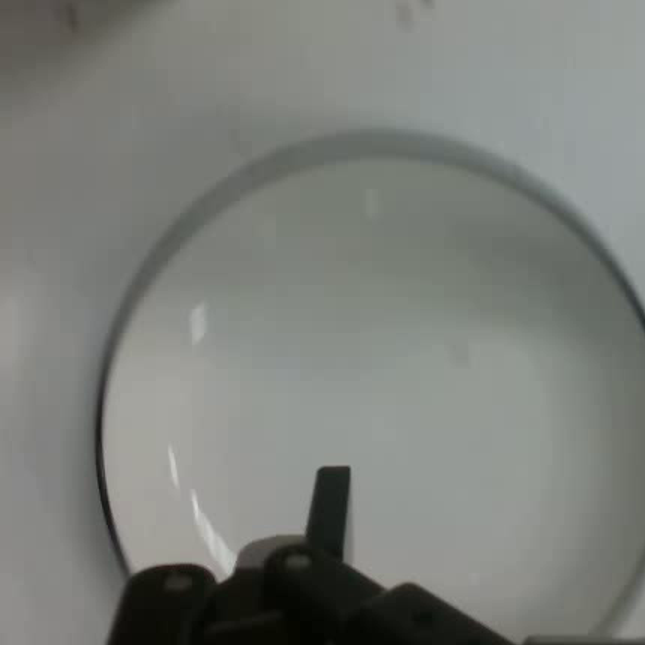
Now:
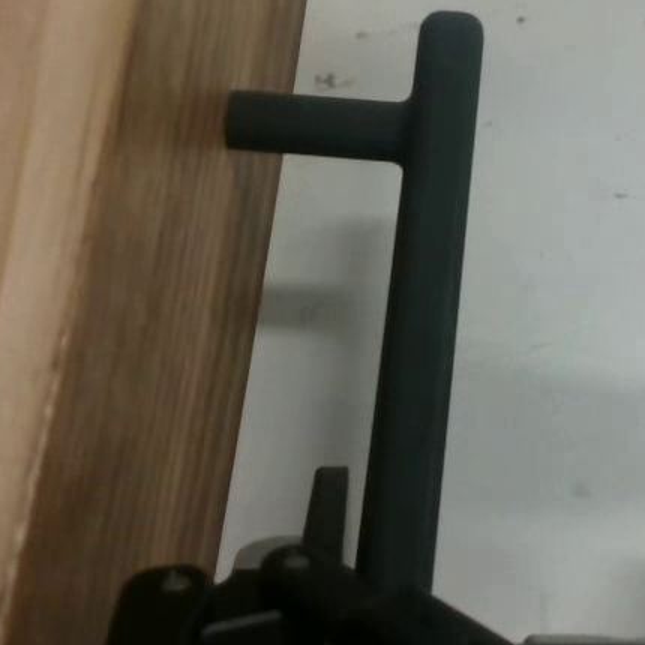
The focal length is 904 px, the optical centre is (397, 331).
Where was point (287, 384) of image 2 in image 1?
out of view
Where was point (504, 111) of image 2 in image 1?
out of view
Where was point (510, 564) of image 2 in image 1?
out of view
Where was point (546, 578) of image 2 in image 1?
out of view
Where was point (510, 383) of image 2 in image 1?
out of view
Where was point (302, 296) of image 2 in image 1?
out of view
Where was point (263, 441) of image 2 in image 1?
out of view
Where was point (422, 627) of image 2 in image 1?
on the gripper
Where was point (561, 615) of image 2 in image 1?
out of view
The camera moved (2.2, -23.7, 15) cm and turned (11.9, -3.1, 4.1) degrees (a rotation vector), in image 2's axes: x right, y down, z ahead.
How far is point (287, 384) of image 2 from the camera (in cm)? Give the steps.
Match in image 1: out of view, so can't triangulate
Estimated depth ≈ 26.7 cm
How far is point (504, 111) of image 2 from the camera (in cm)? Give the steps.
Match in image 1: out of view, so can't triangulate
Estimated depth ≈ 28.7 cm
